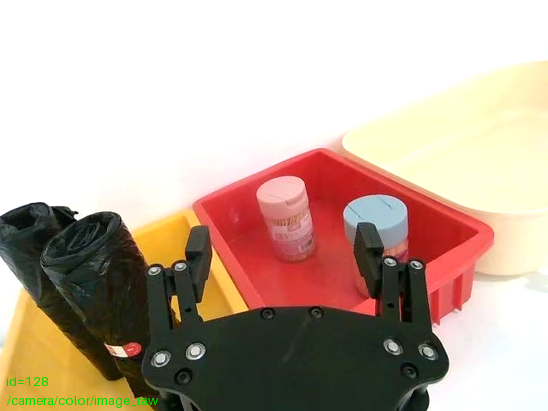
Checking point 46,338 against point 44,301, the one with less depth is point 44,301.
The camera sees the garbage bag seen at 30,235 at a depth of twenty-two centimetres.
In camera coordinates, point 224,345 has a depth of eleven centimetres.
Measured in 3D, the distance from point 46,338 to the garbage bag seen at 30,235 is sixteen centimetres.
